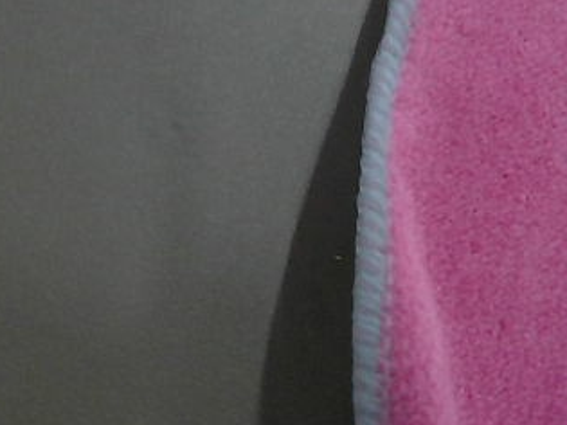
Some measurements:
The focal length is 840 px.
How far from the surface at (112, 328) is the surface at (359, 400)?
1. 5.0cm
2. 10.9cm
1.
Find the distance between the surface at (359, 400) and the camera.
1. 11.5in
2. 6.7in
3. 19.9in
2.
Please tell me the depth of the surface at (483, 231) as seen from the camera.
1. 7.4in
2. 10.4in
1.
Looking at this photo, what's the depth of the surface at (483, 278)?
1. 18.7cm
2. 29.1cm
1.
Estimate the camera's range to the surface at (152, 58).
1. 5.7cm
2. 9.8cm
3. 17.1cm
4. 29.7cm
3.
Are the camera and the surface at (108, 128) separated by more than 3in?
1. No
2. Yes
2.
